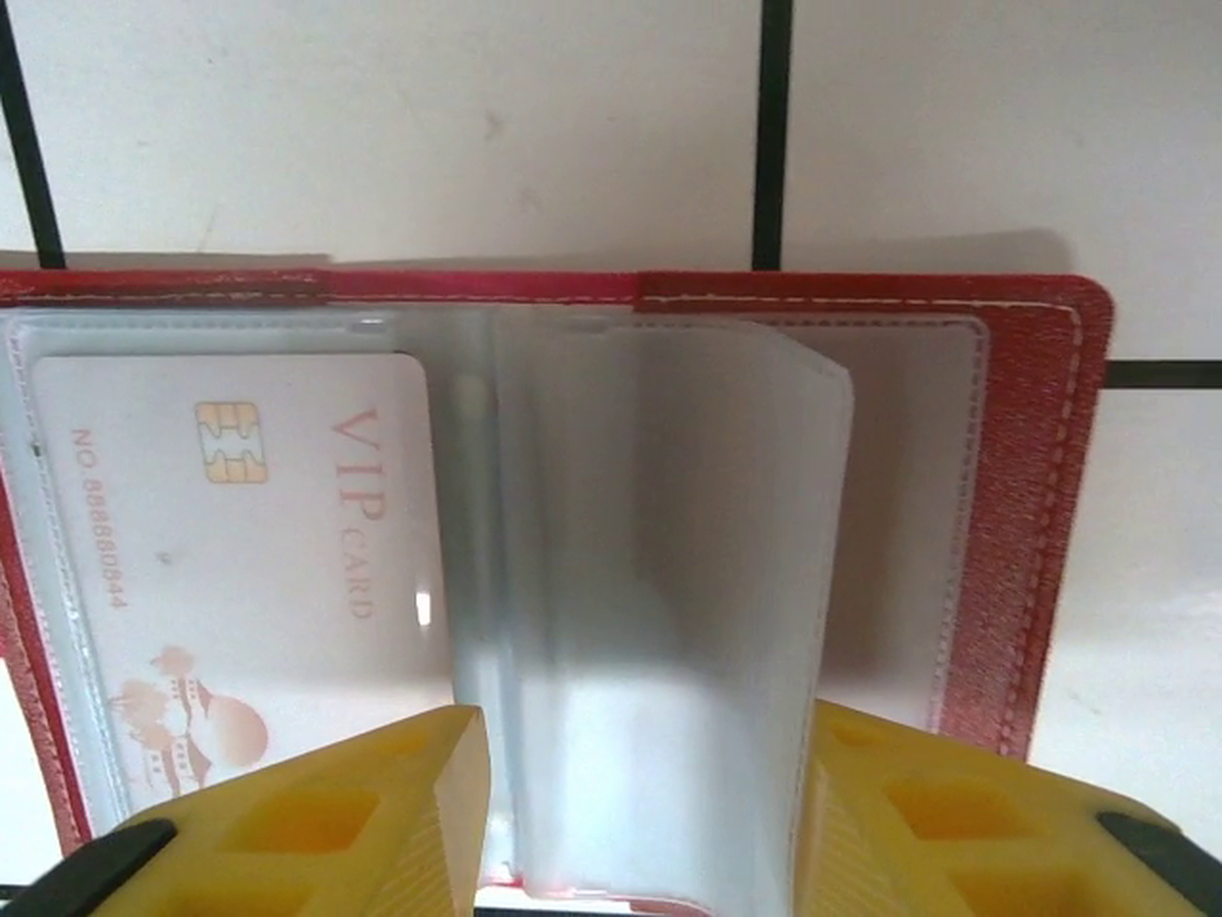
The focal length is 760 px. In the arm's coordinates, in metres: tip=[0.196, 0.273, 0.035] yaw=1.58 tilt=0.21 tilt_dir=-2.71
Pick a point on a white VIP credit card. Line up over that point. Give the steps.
White VIP credit card: at (249, 554)
Spot straight below the gripper: (635, 678)
Error right in the picture ~ -0.055 m
Error up in the picture ~ 0.019 m
Picture right, in the arm's axes = (cos(yaw), sin(yaw)) = (cos(1.58), sin(1.58)) = (-0.009, 1.000)
Picture up, in the arm's axes = (-sin(yaw), cos(yaw)) = (-1.000, -0.009)
Move = error right * picture right + error up * picture up = -0.055 * (-0.009, 1.000) + 0.019 * (-1.000, -0.009) = (-0.019, -0.055) m
Target = tip + move = (0.196, 0.273) + (-0.019, -0.055) = (0.177, 0.218) m
Distance to move = sqrt((-0.019)**2 + (-0.055)**2) = 0.058 m
Lined up before moving (within 0.02 m)? 0.058 >= 0.02, so no
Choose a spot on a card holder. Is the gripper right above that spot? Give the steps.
Card holder: at (1041, 554)
Spot straight below the gripper: (635, 678)
Error right in the picture ~ 0.054 m
Error up in the picture ~ 0.019 m
Picture right, in the arm's axes = (cos(yaw), sin(yaw)) = (cos(1.58), sin(1.58)) = (-0.009, 1.000)
Picture up, in the arm's axes = (-sin(yaw), cos(yaw)) = (-1.000, -0.009)
Move = error right * picture right + error up * picture up = 0.054 * (-0.009, 1.000) + 0.019 * (-1.000, -0.009) = (-0.019, 0.054) m
Target = tip + move = (0.196, 0.273) + (-0.019, 0.054) = (0.177, 0.327) m
Distance to move = sqrt((-0.019)**2 + 0.054**2) = 0.057 m
Lined up (within 0.02 m)? 0.057 >= 0.02, so no
